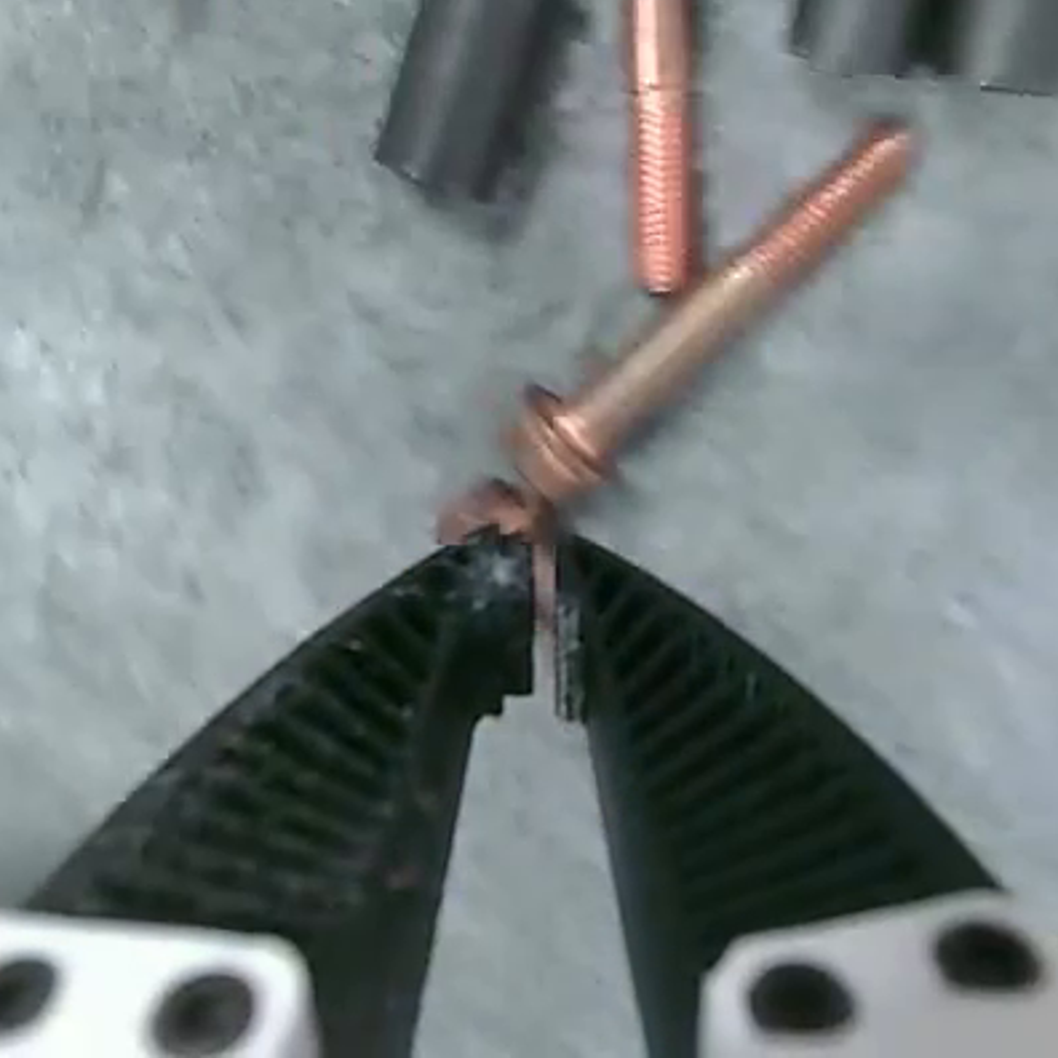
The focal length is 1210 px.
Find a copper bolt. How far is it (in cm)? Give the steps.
Pixel: (565, 442)
Edges: (524, 477), (849, 149)
Size in pixels = √((849 - 524)² + (477 - 149)²) = 462 px
Physical size ≈ 6.7 cm
Depth = focal length × physical size / size in pixels = 1210 × 6.7 / 462 = 17.5 cm
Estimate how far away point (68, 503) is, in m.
0.19
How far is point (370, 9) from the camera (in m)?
0.17
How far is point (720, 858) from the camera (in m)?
0.09
